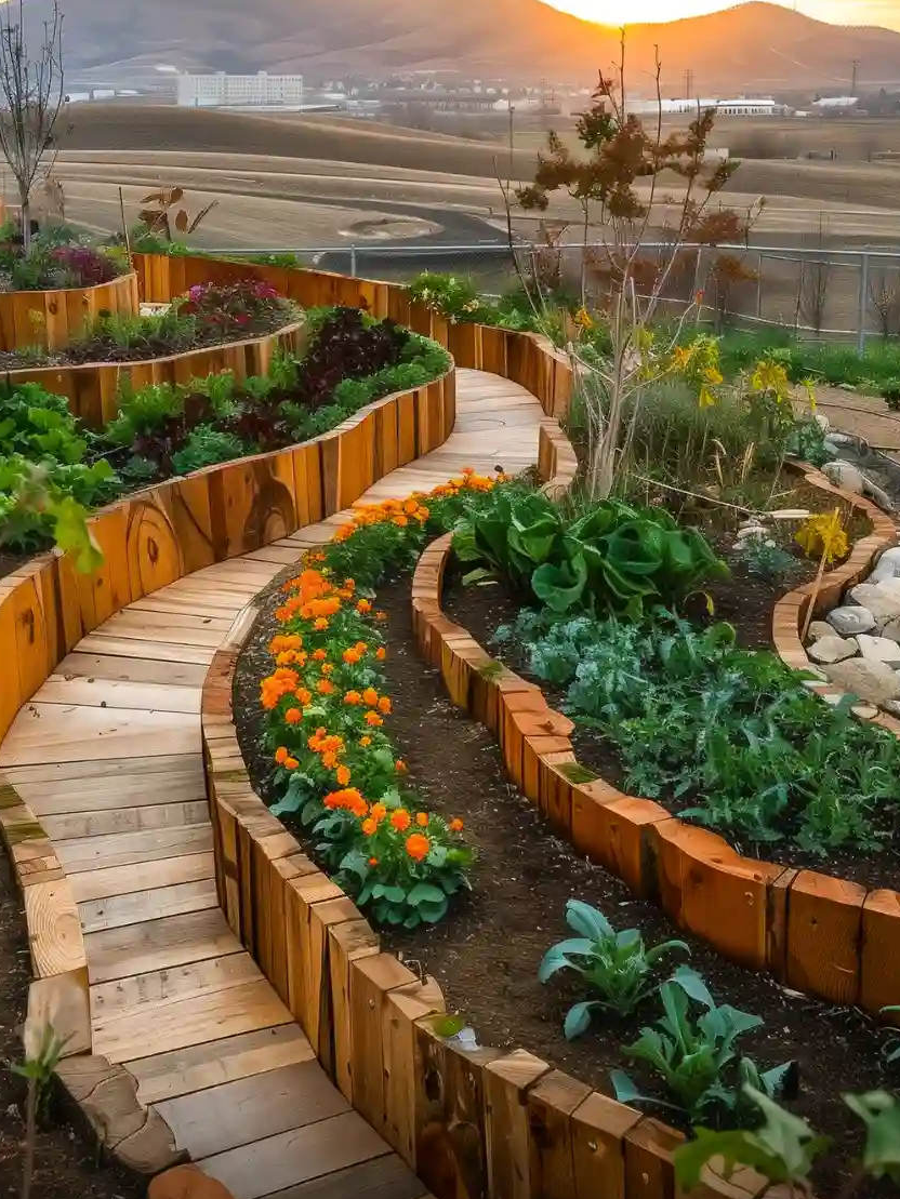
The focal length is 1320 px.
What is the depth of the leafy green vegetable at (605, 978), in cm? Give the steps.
Opposite edges: (625, 929), (575, 1039)
Actual size ≈ 22.1 cm
Size in pixels = √((625 - 575)² + (1039 - 929)²) = 121 px
Depth = focal length × actual size / size in pixels = 1320 × 22.1 / 121 = 241.1 cm
